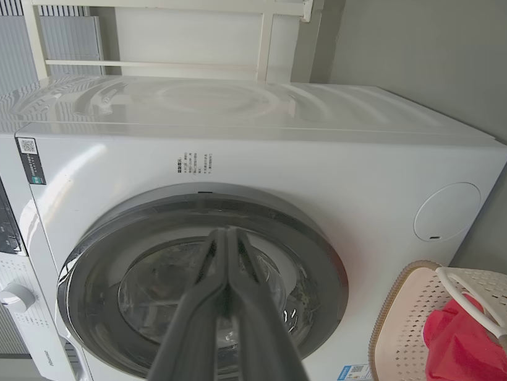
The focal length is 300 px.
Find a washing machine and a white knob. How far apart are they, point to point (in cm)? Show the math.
Washing machine: at (104, 165), depth ≈ 38.2 cm
White knob: at (16, 297), depth ≈ 47.4 cm
Offset in the image plane ≈ 26.6 cm
Depth offset = 47.4 - 38.2 = 9.2 cm
Total distance = √(offset in the image plane² + depth offset²) = √(26.6² + 9.2²) = 28.1 cm
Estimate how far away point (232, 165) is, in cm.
38.3
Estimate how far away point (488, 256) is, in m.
0.427
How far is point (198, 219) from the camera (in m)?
0.370
